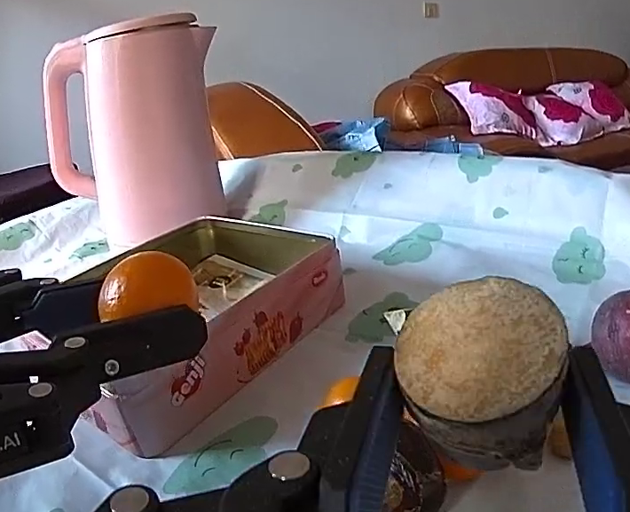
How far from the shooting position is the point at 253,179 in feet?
2.046

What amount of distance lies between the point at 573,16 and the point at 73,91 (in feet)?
10.384

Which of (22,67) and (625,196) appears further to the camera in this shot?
(22,67)

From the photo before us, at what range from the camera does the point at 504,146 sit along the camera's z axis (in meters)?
2.143

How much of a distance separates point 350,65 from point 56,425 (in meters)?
2.874

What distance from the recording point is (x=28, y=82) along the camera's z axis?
87.89 inches

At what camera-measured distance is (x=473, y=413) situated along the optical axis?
9.3 cm

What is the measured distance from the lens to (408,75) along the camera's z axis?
292.1 centimetres

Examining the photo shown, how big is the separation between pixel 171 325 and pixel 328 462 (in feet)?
0.344

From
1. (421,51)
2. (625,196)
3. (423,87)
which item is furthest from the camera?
(421,51)

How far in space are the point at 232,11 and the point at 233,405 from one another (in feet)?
8.423

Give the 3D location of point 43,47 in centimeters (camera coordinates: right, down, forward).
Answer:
(-135.2, -90.8, 221.5)

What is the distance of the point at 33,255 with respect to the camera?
571 mm

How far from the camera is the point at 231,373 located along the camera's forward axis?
306mm

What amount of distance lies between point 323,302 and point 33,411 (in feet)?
0.869

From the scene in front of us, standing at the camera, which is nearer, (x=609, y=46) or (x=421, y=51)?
(x=421, y=51)

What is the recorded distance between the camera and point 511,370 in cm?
9.6

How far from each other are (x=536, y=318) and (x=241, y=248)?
1.220 feet

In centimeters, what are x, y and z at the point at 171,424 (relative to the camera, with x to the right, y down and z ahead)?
(-7.9, 8.7, 27.1)

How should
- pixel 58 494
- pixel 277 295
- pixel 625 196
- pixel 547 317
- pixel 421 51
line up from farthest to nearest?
pixel 421 51
pixel 625 196
pixel 277 295
pixel 58 494
pixel 547 317

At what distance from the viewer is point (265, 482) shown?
81 mm

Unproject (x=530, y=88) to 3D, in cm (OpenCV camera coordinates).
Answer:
(120.0, -96.8, 283.3)

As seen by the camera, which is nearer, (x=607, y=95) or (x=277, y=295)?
(x=277, y=295)
